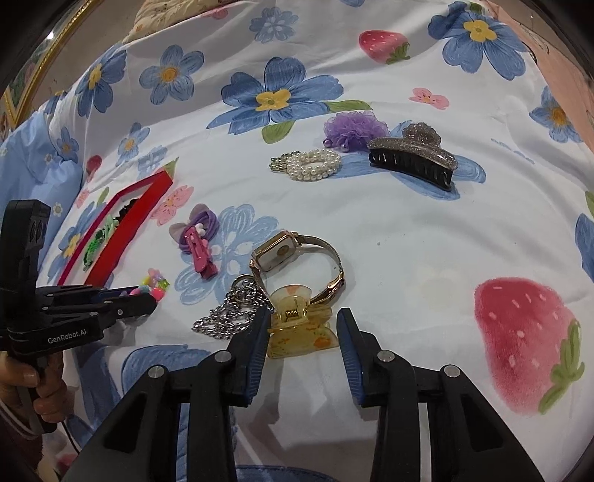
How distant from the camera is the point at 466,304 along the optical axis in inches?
4.38

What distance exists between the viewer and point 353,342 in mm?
89

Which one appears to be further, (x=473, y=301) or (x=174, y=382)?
(x=473, y=301)

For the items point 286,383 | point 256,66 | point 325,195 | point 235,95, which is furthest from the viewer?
point 235,95

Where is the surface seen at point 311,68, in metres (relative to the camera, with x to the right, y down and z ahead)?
(0.021, -0.411, 0.380)

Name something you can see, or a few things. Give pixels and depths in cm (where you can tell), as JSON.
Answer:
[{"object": "pearl clip", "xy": [310, 165]}, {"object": "gold watch", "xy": [293, 260], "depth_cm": 17.1}, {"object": "purple pom-pom", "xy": [353, 128], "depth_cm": 23.3}, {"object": "silver chain", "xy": [227, 315]}]

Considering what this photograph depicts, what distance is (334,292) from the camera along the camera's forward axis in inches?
5.56

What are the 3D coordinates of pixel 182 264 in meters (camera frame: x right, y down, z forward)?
(-0.116, 0.009, 0.200)

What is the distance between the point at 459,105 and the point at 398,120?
0.601ft

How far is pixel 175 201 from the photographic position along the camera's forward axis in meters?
0.280

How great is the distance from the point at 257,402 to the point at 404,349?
0.085 m

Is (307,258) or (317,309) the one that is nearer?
(317,309)

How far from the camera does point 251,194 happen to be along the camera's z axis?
0.231 meters

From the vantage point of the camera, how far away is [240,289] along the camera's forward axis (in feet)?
0.545

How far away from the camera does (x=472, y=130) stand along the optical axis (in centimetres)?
24.5

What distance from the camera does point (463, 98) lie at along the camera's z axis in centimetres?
28.0

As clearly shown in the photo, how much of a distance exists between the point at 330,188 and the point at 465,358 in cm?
17.3
